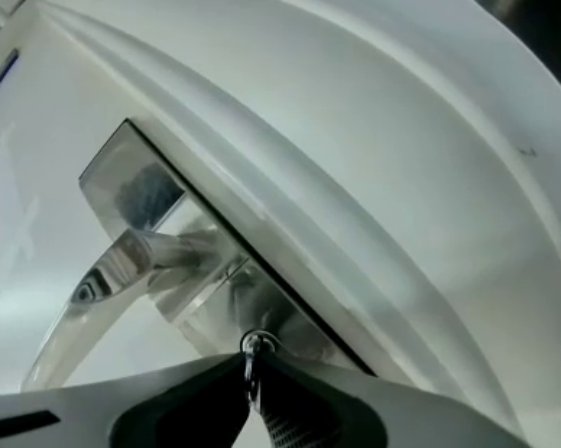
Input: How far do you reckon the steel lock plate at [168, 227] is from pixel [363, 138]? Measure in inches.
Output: Approximately 4.6 inches.
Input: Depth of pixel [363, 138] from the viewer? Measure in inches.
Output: Estimated at 3.6 inches.
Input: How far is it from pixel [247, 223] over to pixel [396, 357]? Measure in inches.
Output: That's roughly 4.4 inches.
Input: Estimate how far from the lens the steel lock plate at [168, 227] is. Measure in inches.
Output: Around 4.9 inches.
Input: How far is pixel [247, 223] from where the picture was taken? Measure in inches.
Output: 5.0 inches, roughly.
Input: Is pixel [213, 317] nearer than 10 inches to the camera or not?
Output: yes
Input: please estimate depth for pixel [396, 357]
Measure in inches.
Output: I'd estimate 3.8 inches.
